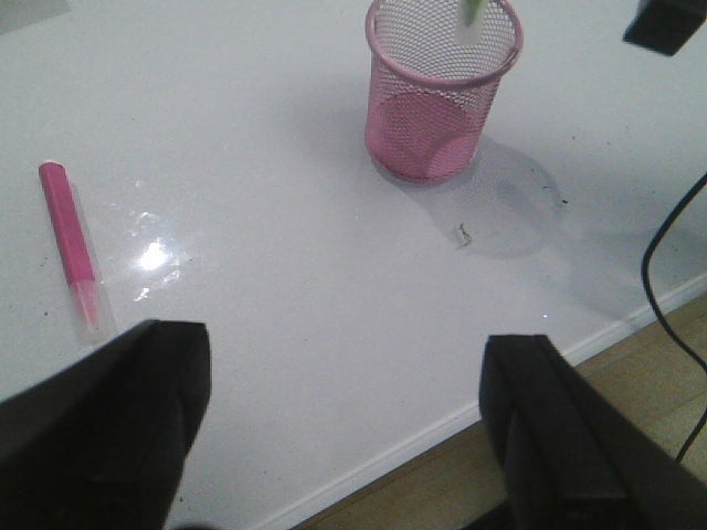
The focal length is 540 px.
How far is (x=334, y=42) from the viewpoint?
17.06 inches

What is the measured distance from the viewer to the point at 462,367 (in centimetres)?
31.5

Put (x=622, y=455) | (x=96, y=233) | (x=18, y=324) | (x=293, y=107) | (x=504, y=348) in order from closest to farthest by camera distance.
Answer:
(x=622, y=455)
(x=504, y=348)
(x=18, y=324)
(x=96, y=233)
(x=293, y=107)

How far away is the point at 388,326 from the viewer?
1.066 feet

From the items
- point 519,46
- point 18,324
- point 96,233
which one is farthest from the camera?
point 96,233

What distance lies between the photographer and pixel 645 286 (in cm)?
34.0

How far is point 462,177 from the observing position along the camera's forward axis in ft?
1.234

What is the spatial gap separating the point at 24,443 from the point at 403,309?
27.1cm

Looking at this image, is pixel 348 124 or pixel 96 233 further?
pixel 348 124

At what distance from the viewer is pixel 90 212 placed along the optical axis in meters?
0.356

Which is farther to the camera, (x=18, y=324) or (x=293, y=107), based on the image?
(x=293, y=107)

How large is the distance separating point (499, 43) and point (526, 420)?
0.279m

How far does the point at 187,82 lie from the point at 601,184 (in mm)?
309

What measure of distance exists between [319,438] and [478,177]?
202 mm

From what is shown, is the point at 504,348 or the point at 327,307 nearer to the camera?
the point at 504,348

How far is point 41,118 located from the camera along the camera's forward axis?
0.391 meters

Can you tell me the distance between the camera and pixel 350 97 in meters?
0.407

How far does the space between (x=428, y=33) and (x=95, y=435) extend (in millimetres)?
319

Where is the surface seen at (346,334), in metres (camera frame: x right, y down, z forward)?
(-0.005, 0.056, 0.322)

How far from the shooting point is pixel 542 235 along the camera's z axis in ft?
1.169

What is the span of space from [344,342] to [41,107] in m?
0.281

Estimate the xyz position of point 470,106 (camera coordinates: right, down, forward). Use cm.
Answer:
(6.5, -7.5, 30.5)

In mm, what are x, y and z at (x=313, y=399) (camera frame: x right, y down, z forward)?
(-23, 89, 304)
